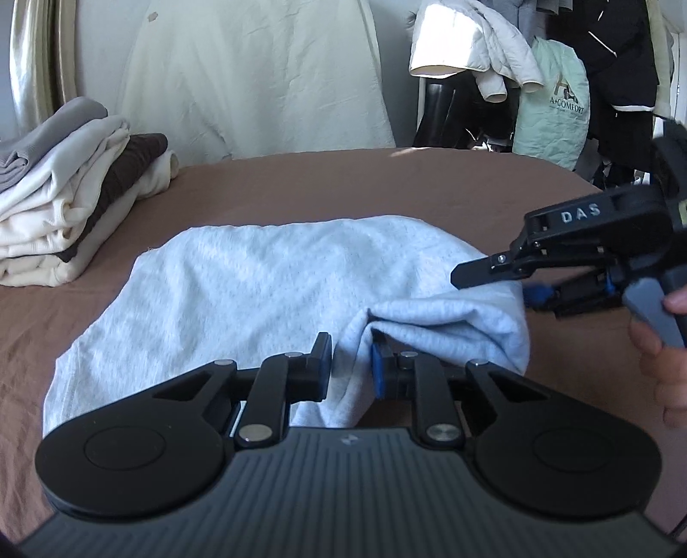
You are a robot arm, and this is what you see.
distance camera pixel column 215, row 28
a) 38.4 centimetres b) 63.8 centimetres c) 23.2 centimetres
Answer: b)
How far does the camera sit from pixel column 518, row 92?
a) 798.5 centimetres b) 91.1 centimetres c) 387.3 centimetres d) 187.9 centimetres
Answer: b)
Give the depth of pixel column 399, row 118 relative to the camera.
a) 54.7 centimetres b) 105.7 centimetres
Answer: b)
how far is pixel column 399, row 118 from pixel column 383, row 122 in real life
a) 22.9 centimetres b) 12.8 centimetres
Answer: a)
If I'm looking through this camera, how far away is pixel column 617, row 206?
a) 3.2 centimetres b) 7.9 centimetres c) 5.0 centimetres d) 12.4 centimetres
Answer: d)
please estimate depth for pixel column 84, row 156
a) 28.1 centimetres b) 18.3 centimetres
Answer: a)
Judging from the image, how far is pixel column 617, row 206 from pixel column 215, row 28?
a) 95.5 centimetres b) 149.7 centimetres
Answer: a)
